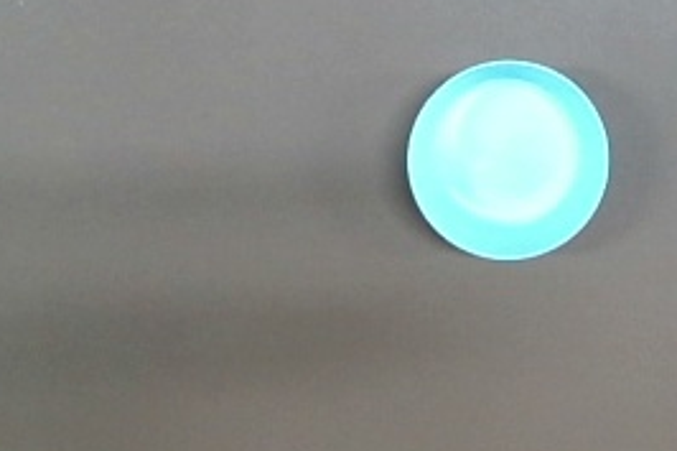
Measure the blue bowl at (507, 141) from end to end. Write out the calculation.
Physical size ≈ 12.0 cm
Endpoints: (408, 159), (609, 159)
Size in the image = 609 − 408 = 201 px
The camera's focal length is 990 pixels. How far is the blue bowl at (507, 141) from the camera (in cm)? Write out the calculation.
Depth = focal length × physical size / size in the image = 990 × 12.0 / 201 = 59.1 cm
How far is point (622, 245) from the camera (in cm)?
63.0
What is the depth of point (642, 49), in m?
0.61
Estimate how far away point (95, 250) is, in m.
0.63
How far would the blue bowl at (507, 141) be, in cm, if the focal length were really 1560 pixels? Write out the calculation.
Depth = focal length × physical size / size in the image = 1560 × 12.0 / 201 = 93.1 cm
